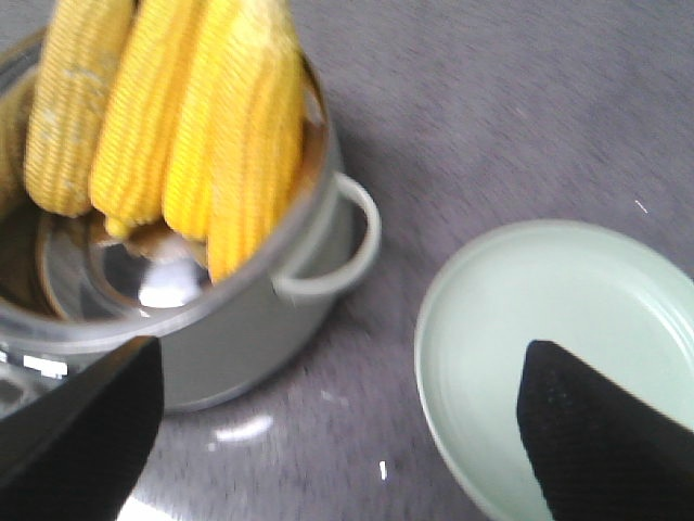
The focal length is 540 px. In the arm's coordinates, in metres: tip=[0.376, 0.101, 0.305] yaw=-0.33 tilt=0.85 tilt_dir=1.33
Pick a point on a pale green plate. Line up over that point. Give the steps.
Pale green plate: at (579, 287)
Where the gripper would land: (376, 473)
Gap right in the image ≈ 0.140 m
Gap up in the image ≈ 0.118 m
Image right, in the arm's axes = (cos(yaw), sin(yaw)) = (cos(-0.33), sin(-0.33)) = (0.946, -0.324)
Image up, in the arm's axes = (-sin(yaw), cos(yaw)) = (0.324, 0.946)
Move = gap right · image right + gap up · image up = 0.140 · (0.946, -0.324) + 0.118 · (0.324, 0.946) = (0.171, 0.066) m
Goal = tip + move = (0.376, 0.101) + (0.171, 0.066) = (0.547, 0.167) m
Length of the move = √(0.171² + 0.066²) = 0.183 m
Already lined up (within 0.02 m)? 0.183 ≥ 0.02, so no
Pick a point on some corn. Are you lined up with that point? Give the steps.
Corn: at (88, 32)
Where the gripper would land: (376, 473)
Gap right in the image ≈ -0.159 m
Gap up in the image ≈ 0.223 m
Image right, in the arm's axes = (cos(yaw), sin(yaw)) = (cos(-0.33), sin(-0.33)) = (0.946, -0.324)
Image up, in the arm's axes = (-sin(yaw), cos(yaw)) = (0.324, 0.946)
Move = gap right · image right + gap up · image up = -0.159 · (0.946, -0.324) + 0.223 · (0.324, 0.946) = (-0.078, 0.262) m
Goal = tip + move = (0.376, 0.101) + (-0.078, 0.262) = (0.298, 0.363) m
Length of the move = √((-0.078)² + 0.262²) = 0.273 m
Lined up (within 0.02 m)? 0.273 ≥ 0.02, so no
